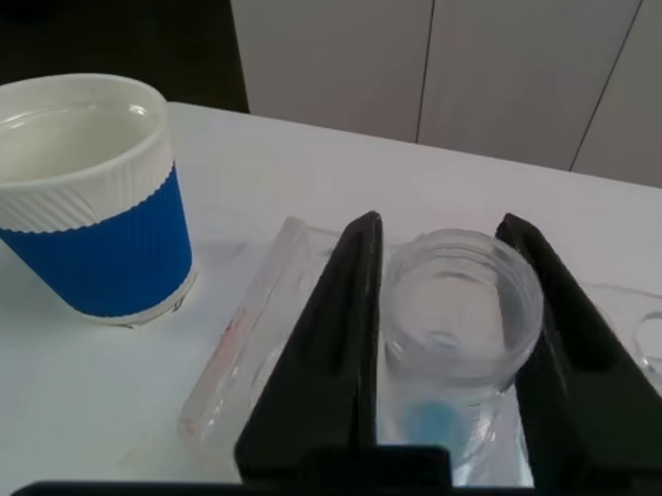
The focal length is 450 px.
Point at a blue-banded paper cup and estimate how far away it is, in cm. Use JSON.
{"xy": [79, 193], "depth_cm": 14.4}
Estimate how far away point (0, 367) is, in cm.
18.5
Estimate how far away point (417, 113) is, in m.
0.920
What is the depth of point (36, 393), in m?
0.178
